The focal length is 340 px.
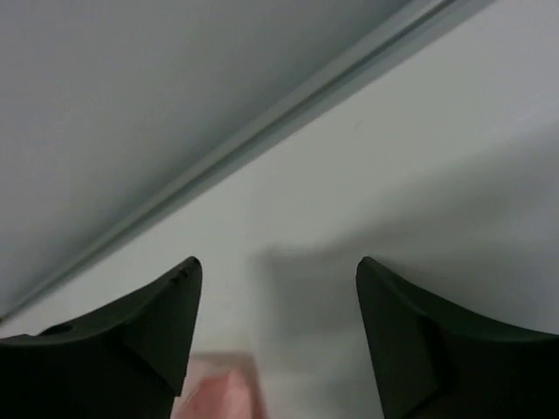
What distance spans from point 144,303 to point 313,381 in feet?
0.354

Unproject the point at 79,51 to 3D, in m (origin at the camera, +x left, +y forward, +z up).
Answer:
(0.100, 0.166, 0.078)

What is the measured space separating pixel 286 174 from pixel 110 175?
0.561 feet

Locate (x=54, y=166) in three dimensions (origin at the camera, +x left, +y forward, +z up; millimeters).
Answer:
(172, 255, 34)

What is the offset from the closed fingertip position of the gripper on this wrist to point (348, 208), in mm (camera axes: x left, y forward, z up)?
(-33, 15, 25)

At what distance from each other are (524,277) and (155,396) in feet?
0.407

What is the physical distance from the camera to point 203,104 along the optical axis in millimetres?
221

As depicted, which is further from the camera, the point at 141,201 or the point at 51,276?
the point at 51,276

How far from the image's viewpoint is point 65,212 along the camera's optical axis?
332 millimetres

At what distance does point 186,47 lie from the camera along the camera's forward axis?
6.96 inches

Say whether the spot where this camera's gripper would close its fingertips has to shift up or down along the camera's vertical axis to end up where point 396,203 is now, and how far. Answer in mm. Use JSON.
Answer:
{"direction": "up", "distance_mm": 27}

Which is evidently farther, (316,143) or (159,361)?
(316,143)

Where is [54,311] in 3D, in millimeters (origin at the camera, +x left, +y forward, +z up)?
(280, 415, -122)

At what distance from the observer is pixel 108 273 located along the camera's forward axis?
0.327 m

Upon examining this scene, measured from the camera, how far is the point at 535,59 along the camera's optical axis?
4.73 inches

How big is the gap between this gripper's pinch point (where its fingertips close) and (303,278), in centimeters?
3.3

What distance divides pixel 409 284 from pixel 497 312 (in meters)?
0.040

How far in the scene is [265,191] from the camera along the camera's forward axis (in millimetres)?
201

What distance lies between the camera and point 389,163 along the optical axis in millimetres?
152

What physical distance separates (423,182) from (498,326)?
0.254 ft

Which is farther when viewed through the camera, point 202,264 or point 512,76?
point 202,264

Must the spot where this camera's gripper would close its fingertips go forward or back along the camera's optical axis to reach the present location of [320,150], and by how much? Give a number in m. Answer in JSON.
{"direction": "forward", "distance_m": 0.029}

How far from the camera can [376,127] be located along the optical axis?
6.23 inches

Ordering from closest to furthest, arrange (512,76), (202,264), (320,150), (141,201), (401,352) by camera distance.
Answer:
(401,352), (512,76), (320,150), (202,264), (141,201)

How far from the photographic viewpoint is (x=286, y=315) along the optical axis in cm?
18.2

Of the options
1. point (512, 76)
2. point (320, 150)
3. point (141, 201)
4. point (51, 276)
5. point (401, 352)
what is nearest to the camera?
point (401, 352)
